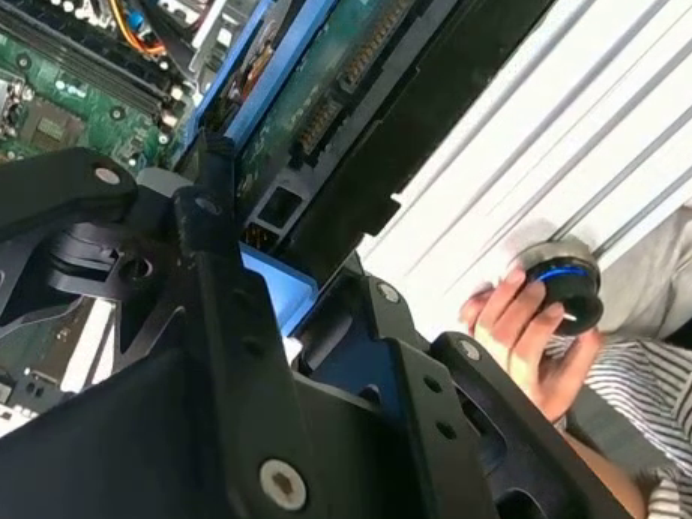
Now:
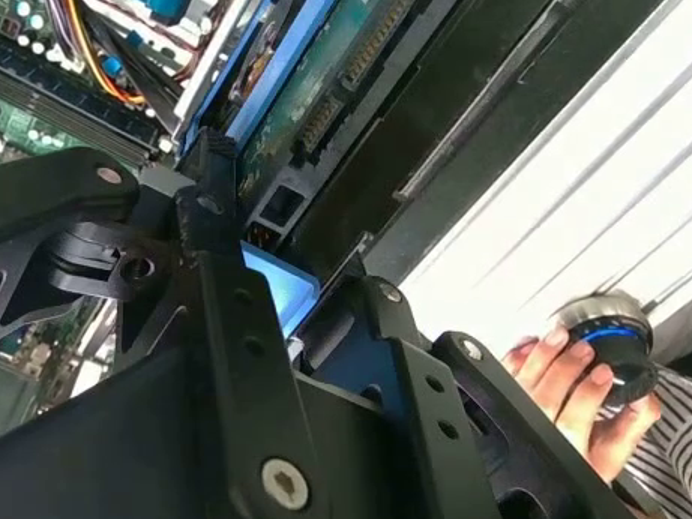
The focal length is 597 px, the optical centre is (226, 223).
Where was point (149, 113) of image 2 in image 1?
[163, 66]
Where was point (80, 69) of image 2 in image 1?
[105, 25]
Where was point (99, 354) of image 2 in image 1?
hidden
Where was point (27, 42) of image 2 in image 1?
[59, 1]
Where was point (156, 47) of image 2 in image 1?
[170, 9]
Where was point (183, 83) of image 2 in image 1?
[195, 36]
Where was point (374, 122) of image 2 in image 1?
moved
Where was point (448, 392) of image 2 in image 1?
on the gripper
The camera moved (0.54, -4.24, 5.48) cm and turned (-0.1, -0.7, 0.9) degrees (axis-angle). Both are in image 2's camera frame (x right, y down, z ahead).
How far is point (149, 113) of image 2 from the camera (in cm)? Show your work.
Same point in image 1: (163, 66)
Lens distortion: small
Without the rotation = (163, 66) rotated by (0.1, 0.7, -0.9) degrees = (168, 66)
Parallax in y = 66 - 113 = -47 px
Pixels from centre = 66 - 223 = -157 px
Depth = (focal length * move down - pixels from centre * move ahead) / parallax = (597 * (-4.24) - (-157) * 5.48) / (-47) = (-2531.28 - (-860.36)) / (-47) = -1670.92 / (-47) = 35.6 cm
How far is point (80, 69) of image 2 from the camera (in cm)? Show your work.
Same point in image 1: (105, 25)
Lens distortion: small
Without the rotation = (105, 25) rotated by (0.1, 0.7, -0.9) degrees = (109, 26)
Parallax in y = 26 - 69 = -43 px
Pixels from centre = 26 - 223 = -197 px
Depth = (focal length * move down - pixels from centre * move ahead) / parallax = (597 * (-4.24) - (-197) * 5.48) / (-43) = (-2531.28 - (-1079.56)) / (-43) = -1451.72 / (-43) = 33.8 cm
